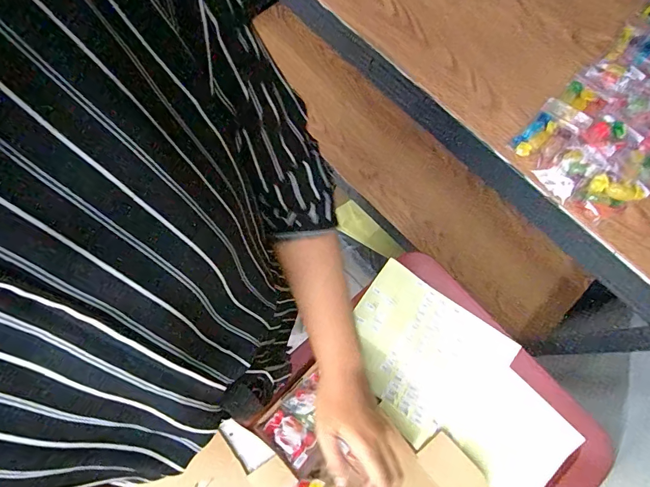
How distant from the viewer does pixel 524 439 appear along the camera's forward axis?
20.52 inches

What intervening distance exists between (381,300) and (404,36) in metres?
0.332

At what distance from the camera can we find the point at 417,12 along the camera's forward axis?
0.485 m

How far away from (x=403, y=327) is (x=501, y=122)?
0.288 metres

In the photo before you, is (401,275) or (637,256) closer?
(637,256)

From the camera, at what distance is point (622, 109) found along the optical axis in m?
0.428

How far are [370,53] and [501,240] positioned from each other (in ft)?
1.553

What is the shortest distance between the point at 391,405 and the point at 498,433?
141mm

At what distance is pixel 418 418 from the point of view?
51.9 cm

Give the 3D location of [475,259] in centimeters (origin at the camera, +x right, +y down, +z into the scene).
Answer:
(29.2, 3.0, 78.7)

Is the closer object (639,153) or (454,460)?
(639,153)

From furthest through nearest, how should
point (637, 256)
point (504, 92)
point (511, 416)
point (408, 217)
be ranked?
point (408, 217) > point (511, 416) > point (504, 92) > point (637, 256)

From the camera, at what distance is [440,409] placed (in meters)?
0.526

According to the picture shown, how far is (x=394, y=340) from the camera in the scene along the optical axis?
1.812 ft

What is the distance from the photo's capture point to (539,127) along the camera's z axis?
421mm

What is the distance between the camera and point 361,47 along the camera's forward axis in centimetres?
47.8

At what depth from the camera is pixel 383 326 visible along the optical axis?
556 millimetres

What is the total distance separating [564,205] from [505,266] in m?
0.393

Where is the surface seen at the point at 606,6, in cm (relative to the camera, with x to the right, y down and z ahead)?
(33.6, -28.2, 48.2)

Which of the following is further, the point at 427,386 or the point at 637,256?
the point at 427,386

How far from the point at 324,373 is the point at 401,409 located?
0.614ft

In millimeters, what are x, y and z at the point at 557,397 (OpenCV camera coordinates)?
(308, 204, 535)

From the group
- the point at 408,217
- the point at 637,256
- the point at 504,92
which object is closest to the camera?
the point at 637,256
